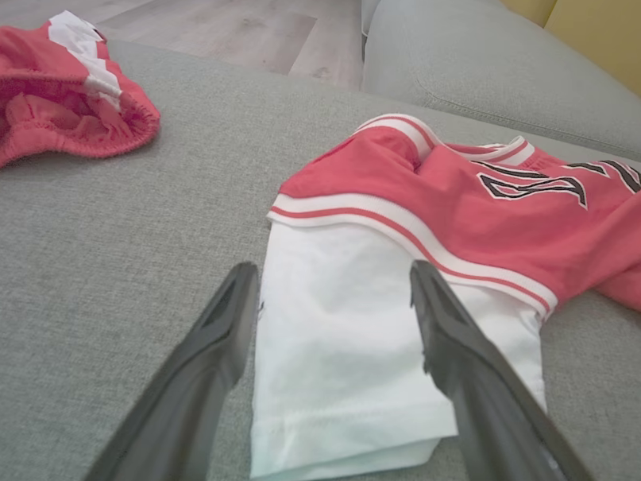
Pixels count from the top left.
Estimate, in the real 3D scene, the distance from the spot at pixel 376,364 to the garment at 522,234. I need it in centimetres.
Roughly 11.3 cm.
Estimate the distance between the camera and the spot at pixel 490,18. I need it in centimetres.
Roughly 100.6 cm.
What depth would a depth sensor at the camera report for the garment at 522,234, in centimetres?
Roughly 20.4 cm.
